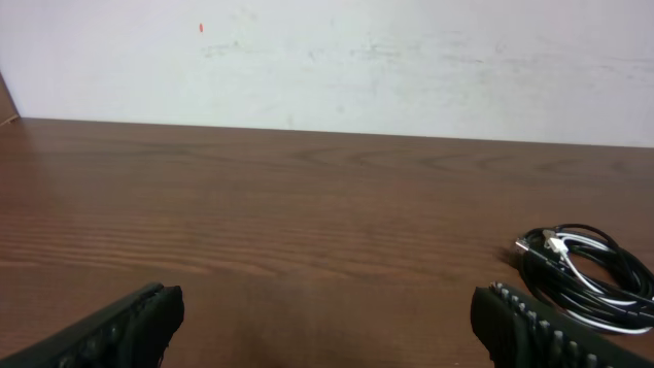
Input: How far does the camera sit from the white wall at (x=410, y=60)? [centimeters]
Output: I'd estimate 55.2 centimeters.
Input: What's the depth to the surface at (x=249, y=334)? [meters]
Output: About 0.263 meters.
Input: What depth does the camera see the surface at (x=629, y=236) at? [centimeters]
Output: It's about 39.4 centimeters away.
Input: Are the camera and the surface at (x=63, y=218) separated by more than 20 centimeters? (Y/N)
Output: Y
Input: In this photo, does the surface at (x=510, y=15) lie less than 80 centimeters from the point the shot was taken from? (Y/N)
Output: Y
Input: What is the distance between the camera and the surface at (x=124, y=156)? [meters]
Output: It's about 0.501 meters away.
